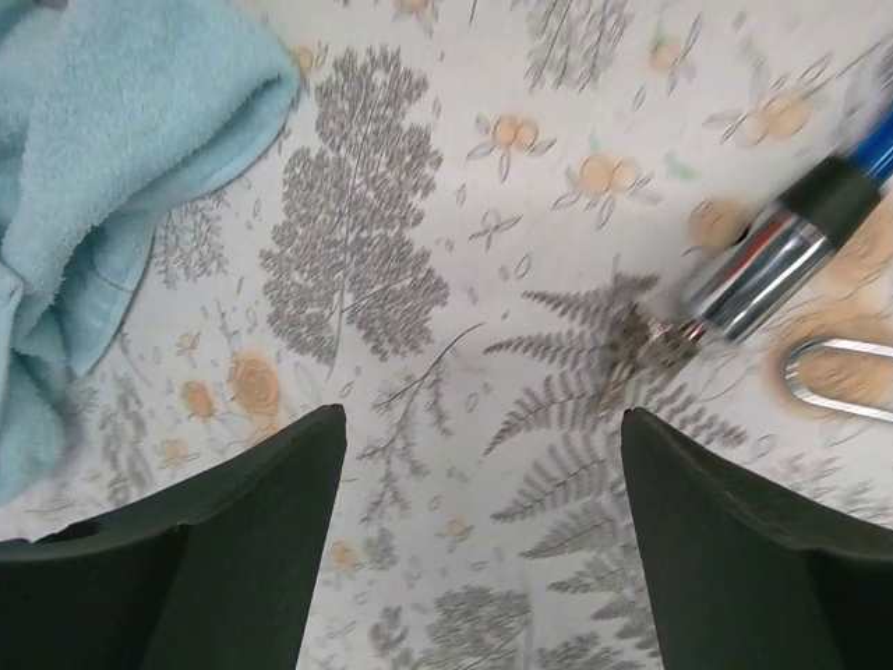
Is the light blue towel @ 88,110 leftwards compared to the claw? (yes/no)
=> yes
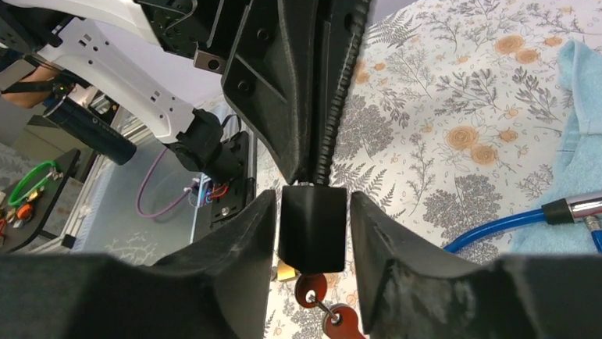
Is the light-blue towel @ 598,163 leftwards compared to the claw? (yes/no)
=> no
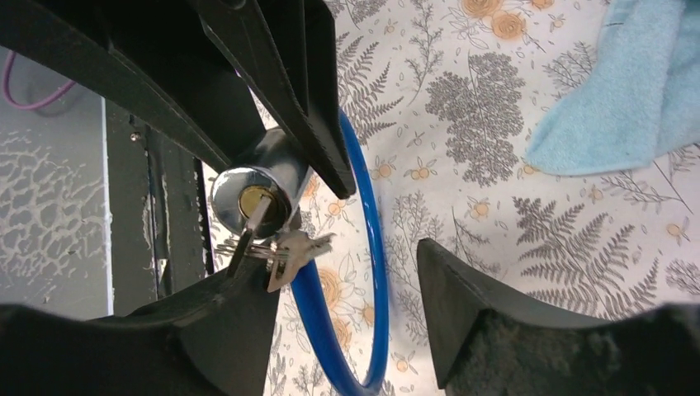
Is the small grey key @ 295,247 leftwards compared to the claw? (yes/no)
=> yes
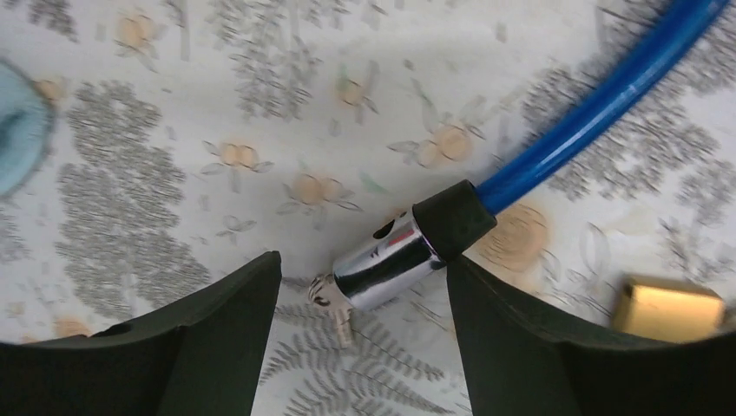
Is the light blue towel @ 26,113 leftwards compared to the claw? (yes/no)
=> yes
